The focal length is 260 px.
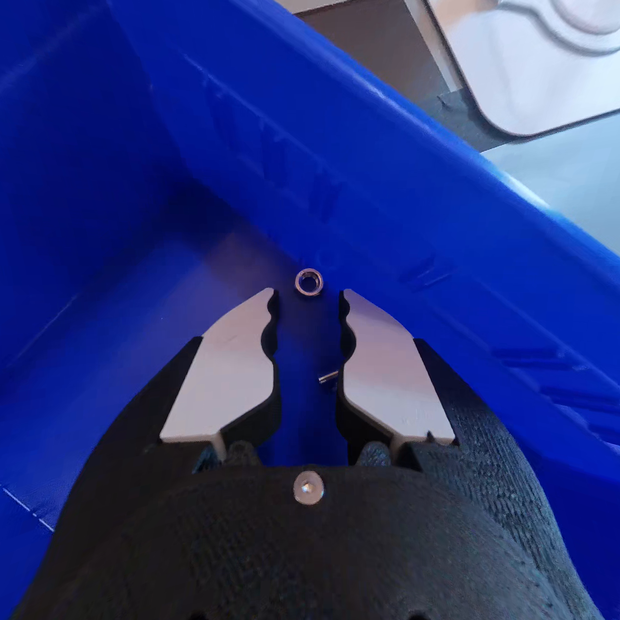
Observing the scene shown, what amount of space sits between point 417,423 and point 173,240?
153 mm

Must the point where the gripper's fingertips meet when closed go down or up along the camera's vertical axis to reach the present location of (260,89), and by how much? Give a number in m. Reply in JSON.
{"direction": "up", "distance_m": 0.054}

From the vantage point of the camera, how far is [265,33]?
61 mm

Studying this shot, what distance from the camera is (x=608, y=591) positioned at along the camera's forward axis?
0.336 ft

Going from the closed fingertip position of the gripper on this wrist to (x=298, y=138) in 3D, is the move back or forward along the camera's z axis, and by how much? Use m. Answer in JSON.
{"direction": "back", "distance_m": 0.065}

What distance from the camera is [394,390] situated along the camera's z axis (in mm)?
75

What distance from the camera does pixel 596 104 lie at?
0.597 feet

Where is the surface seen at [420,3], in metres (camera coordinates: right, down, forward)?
(0.080, -0.222, 0.188)

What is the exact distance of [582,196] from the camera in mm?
176

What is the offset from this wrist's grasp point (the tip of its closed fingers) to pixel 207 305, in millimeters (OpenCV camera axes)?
(-58, 6, 3)

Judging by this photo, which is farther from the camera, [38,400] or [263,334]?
[38,400]

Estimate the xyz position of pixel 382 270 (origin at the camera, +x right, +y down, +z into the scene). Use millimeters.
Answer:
(30, -16, 107)

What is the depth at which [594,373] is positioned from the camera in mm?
79

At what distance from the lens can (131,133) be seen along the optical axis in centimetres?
11.4

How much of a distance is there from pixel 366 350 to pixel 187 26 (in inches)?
4.27

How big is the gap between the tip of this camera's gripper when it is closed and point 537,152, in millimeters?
188

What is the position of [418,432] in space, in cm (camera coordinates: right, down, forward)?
(2.7, 3.0, 6.4)

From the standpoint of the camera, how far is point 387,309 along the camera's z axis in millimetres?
131

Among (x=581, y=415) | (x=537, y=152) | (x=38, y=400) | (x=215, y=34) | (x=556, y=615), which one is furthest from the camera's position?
(x=537, y=152)

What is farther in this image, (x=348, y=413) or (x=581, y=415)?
(x=581, y=415)

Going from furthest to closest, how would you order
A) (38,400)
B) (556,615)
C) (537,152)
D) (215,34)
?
(537,152) → (38,400) → (215,34) → (556,615)

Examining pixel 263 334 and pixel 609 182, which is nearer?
pixel 263 334

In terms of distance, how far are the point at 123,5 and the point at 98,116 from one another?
0.04 metres

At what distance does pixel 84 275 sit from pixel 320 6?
9.31 inches

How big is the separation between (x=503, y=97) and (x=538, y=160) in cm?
4.9

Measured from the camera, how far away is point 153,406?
69 mm

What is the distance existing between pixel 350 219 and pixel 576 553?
177mm
